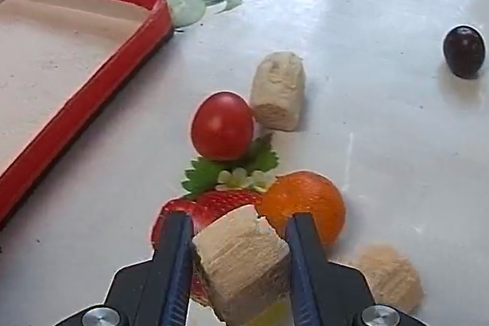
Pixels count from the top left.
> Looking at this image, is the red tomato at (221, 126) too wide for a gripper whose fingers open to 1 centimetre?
yes
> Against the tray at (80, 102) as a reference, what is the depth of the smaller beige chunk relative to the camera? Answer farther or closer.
closer
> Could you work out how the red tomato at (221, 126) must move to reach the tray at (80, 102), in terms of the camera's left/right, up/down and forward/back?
left by 7.8 centimetres, then up by 1.1 centimetres, then forward by 2.5 centimetres
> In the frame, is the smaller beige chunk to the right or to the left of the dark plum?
left
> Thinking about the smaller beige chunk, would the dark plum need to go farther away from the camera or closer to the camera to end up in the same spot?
closer
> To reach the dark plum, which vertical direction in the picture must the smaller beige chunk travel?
up
